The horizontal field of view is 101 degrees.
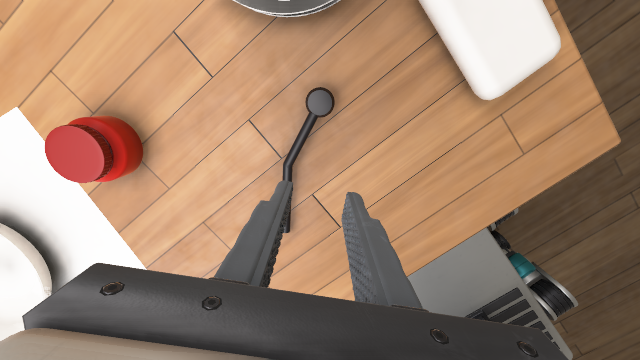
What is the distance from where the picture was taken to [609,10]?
3.346 feet

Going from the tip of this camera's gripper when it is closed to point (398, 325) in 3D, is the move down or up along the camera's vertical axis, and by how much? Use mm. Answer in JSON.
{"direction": "down", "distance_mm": 22}

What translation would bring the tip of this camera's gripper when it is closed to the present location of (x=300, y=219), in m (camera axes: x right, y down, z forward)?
(-0.033, 0.054, 0.264)

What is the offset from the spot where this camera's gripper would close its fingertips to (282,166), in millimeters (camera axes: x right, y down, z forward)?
(-61, -39, 237)

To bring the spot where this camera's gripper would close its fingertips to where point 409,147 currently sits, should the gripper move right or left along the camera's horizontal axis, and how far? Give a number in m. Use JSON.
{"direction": "right", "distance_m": 0.147}

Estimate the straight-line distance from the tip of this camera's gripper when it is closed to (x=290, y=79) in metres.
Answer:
0.263

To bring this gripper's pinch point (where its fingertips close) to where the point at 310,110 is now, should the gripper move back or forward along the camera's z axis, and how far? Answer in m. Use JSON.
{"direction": "forward", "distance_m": 0.190}

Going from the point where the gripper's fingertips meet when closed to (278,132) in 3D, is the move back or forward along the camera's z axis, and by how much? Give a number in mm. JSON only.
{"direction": "forward", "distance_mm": 220}

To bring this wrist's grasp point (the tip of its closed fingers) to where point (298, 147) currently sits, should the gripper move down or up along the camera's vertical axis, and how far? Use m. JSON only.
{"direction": "up", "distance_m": 0.067}

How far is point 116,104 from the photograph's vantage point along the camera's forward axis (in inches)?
16.43

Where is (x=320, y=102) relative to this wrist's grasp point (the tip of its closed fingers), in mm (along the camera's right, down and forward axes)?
(2, -130, 184)

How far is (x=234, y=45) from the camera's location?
39.2 cm

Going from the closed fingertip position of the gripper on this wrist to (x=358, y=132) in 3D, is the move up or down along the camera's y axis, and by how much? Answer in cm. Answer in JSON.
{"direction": "up", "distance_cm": 9.2}

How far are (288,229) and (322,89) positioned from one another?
0.237 metres

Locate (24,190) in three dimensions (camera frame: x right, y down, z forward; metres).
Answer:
(-0.507, 0.018, 0.458)

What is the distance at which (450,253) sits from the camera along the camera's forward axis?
24.11 inches

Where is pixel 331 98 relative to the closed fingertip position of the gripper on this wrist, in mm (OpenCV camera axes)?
(18, -136, 183)

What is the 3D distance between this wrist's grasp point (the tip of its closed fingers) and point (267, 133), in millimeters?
253
